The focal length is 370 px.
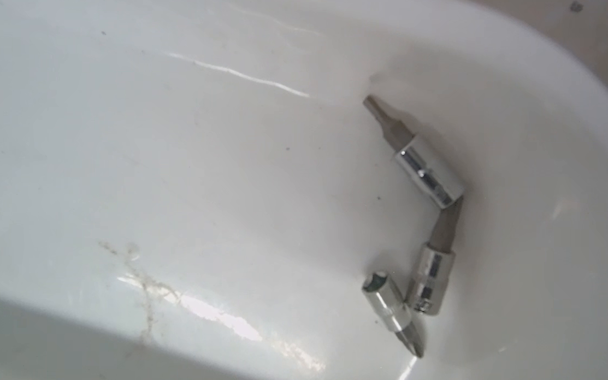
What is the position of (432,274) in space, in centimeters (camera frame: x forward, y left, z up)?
(11.8, -4.2, -2.6)

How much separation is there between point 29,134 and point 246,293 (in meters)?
0.090

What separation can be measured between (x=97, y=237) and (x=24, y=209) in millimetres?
28

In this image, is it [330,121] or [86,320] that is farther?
[86,320]

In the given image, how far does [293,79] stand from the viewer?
4.49 inches

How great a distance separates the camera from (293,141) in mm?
119

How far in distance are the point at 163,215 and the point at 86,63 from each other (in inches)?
2.03

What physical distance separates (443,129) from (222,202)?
0.076m

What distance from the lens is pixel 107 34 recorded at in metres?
0.117

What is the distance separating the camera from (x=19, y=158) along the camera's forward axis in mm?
132

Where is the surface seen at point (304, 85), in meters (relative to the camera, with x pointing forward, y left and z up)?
(0.114, 0.000, 0.030)

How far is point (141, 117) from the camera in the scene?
0.123 meters

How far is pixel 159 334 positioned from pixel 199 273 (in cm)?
3.0

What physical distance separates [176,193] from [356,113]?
66 mm

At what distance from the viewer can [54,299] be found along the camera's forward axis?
14.4 centimetres

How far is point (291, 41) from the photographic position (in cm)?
11.2

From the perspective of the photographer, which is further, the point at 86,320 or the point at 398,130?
the point at 86,320

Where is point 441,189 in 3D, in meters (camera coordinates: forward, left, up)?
(0.112, -0.043, 0.000)

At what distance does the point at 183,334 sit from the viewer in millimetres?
141

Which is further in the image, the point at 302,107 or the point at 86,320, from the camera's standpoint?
the point at 86,320

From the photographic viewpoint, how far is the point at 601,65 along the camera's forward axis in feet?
0.339
